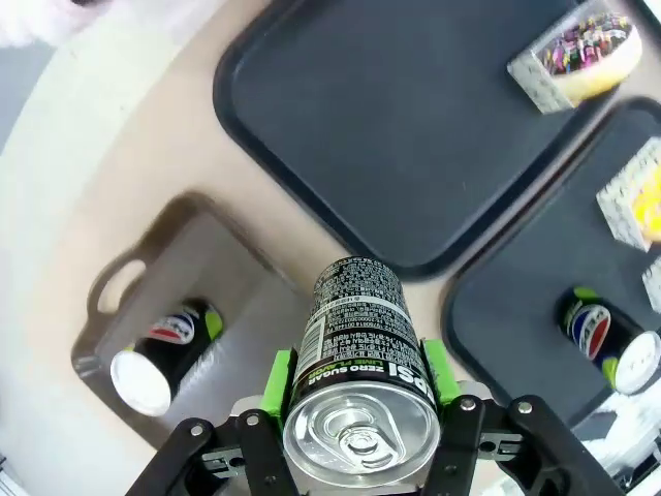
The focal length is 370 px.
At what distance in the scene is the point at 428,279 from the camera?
1.052 feet

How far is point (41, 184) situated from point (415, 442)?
43.3 centimetres

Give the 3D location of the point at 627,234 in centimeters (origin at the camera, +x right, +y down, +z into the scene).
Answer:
(27.3, -1.8, 26.7)

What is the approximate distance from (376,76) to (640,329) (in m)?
0.293

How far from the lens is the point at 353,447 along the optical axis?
109 millimetres

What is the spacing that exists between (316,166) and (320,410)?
9.07 inches

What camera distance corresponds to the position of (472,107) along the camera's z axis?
28.2 centimetres

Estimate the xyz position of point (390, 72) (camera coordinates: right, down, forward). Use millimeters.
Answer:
(50, -147, 280)

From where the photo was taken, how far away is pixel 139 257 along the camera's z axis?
0.319 m

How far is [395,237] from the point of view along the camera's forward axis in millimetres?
315

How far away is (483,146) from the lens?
0.948 ft

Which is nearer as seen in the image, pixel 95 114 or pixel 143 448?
pixel 95 114

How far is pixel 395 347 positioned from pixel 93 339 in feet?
1.234

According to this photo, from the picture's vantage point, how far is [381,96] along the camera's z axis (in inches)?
11.24

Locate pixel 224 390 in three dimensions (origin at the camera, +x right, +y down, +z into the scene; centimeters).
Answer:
(-11.1, 14.4, 36.6)

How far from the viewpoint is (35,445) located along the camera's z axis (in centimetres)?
45.7

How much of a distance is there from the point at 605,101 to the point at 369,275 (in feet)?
0.982

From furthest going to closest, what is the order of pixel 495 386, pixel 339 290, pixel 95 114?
pixel 495 386, pixel 95 114, pixel 339 290

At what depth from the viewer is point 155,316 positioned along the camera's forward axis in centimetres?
35.0

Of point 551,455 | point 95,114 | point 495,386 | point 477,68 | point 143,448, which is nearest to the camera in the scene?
point 551,455

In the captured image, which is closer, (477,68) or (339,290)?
(339,290)

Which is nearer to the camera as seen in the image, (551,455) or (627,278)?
(551,455)

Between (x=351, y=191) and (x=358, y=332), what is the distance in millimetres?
195
